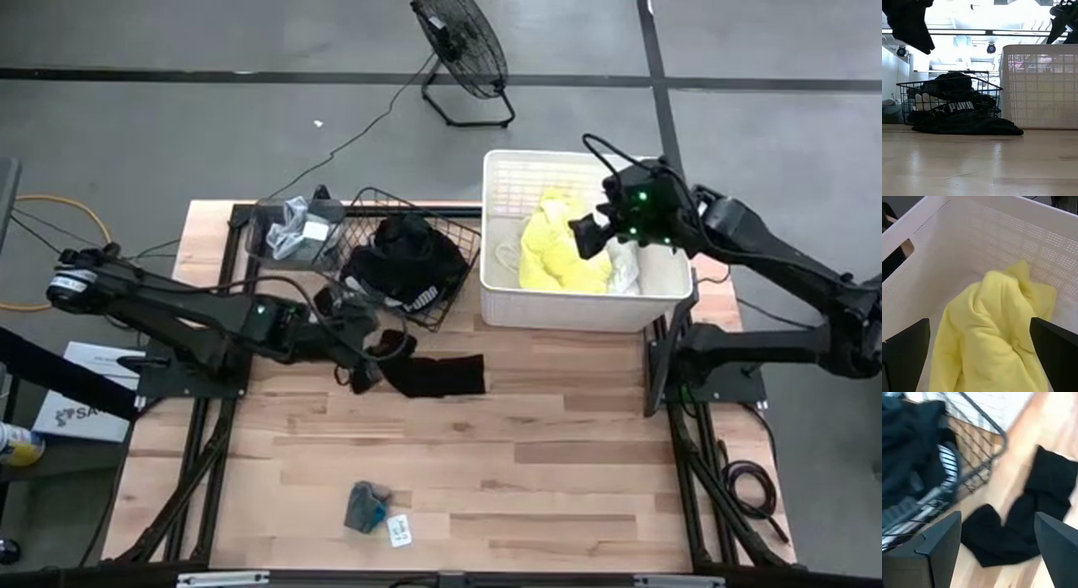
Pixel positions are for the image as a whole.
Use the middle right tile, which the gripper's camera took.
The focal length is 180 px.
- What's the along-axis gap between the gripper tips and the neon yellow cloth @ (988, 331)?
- about 3.3in
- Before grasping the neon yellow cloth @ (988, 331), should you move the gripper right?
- yes
